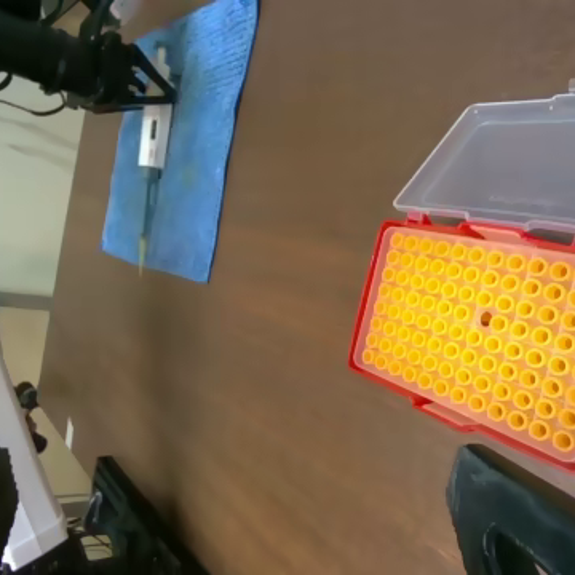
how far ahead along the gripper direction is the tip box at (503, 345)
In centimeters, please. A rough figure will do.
~11 centimeters
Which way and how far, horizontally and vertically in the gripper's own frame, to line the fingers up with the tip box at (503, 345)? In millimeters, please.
right 115 millimeters, down 53 millimeters
